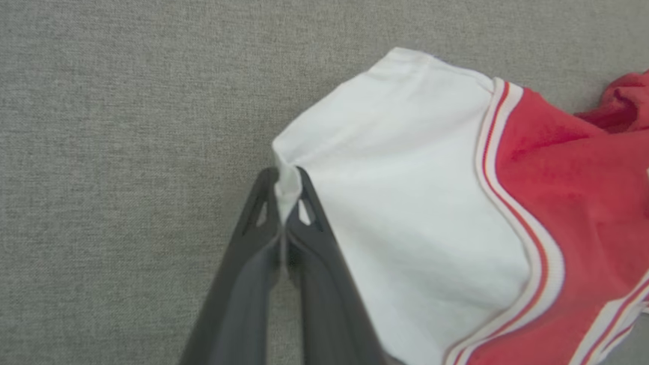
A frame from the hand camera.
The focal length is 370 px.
How far apart, point to point, are the point at [399, 23] and the point at [310, 86]?
(A) 1.9 cm (B) 3.7 cm (C) 7.3 cm (D) 1.0 cm
C
How far apart, point to point, are the point at [11, 208] and the point at [343, 131]?
(A) 14.0 cm (B) 29.0 cm
A
How far apart, point to point, are the point at [263, 250] and the point at [209, 33]?
(A) 4.4 cm (B) 6.4 cm (C) 13.7 cm (D) 9.4 cm
C
